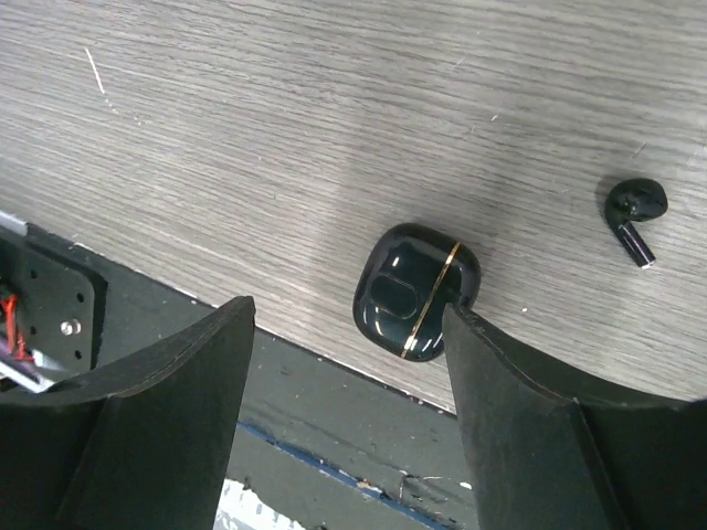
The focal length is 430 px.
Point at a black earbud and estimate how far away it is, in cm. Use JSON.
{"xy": [636, 199], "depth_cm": 14.1}
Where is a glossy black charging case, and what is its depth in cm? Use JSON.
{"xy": [418, 271], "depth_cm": 16.2}
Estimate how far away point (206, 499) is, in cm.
10.6
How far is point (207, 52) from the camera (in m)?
0.197
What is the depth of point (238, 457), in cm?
24.5
